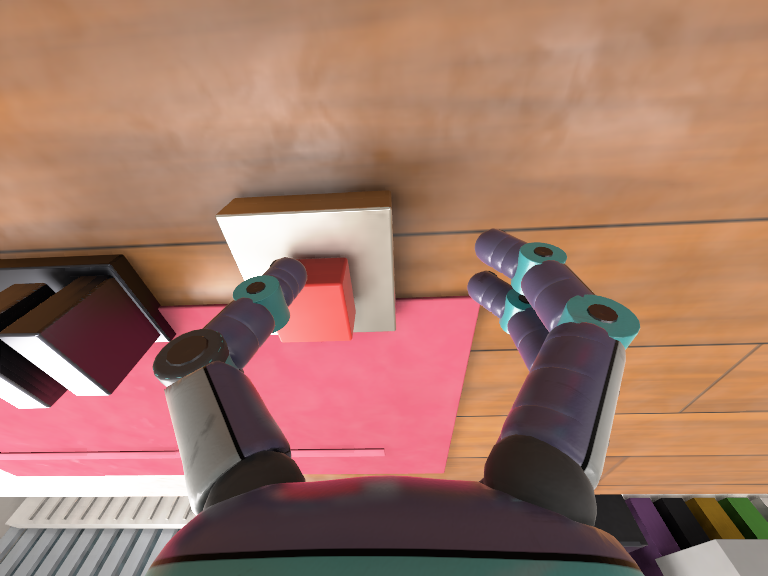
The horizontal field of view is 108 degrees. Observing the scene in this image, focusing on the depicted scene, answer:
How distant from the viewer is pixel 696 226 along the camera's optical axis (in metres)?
0.21

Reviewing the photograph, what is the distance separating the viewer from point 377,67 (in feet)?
0.50

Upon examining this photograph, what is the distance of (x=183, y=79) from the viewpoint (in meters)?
0.16

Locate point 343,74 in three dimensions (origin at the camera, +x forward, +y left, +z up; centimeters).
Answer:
(15.4, 2.2, 11.6)

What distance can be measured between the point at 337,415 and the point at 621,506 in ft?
4.92

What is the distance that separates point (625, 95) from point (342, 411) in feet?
1.28

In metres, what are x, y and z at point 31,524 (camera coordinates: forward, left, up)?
(1.677, 2.093, -1.404)

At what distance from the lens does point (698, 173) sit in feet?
0.60

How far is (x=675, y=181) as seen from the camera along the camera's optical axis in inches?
7.37

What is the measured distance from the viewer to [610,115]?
0.539ft

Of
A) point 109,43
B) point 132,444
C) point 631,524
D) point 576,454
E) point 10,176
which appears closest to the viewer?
point 576,454

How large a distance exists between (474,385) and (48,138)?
0.41m

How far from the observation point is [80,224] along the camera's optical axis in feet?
0.69

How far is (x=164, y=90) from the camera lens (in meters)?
0.16

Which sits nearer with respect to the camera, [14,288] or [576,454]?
[576,454]

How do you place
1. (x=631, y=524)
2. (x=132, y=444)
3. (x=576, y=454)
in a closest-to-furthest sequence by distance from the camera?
(x=576, y=454), (x=132, y=444), (x=631, y=524)

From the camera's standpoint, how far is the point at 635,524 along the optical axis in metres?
1.12

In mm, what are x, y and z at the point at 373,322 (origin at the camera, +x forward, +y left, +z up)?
(231, 9, -28)

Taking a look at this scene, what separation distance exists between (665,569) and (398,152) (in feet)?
6.04

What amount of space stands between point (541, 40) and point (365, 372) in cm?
29.5

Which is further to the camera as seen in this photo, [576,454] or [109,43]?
[109,43]

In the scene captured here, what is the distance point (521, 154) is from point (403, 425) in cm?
35.0

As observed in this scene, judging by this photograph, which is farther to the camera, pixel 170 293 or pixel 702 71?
pixel 170 293
